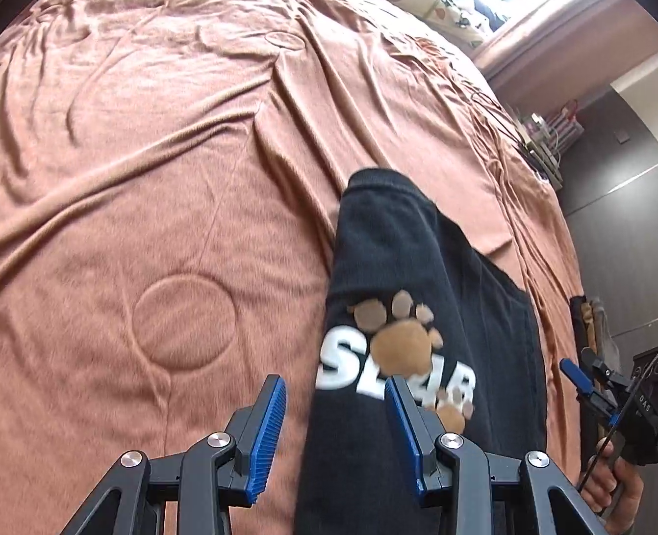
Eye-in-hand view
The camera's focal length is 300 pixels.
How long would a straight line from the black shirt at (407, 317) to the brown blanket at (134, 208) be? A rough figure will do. 18 centimeters
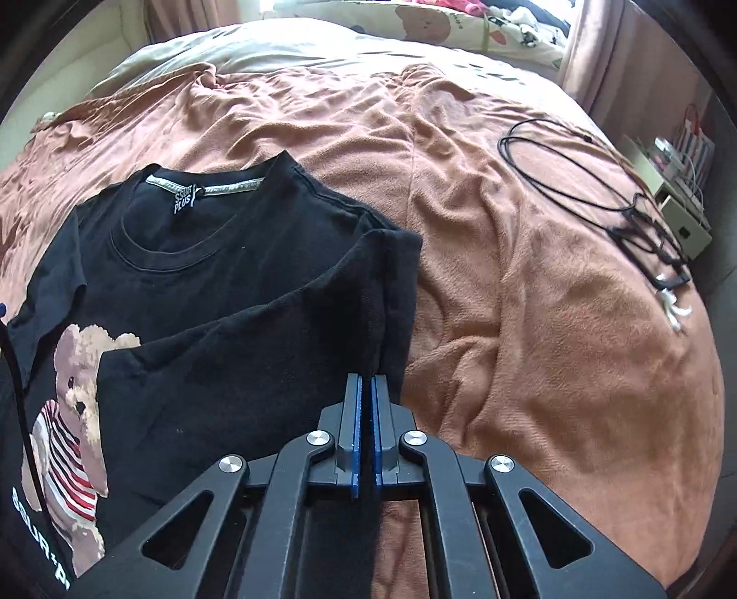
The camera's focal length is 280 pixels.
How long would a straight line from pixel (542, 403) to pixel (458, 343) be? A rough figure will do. 7 centimeters
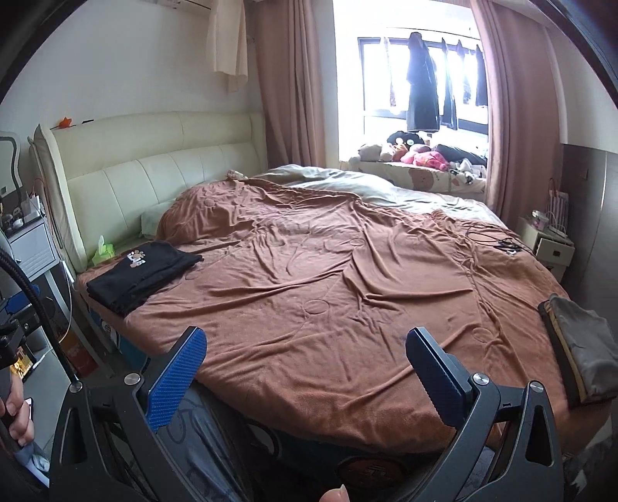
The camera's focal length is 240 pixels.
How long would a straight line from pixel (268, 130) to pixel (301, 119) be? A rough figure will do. 35 centimeters
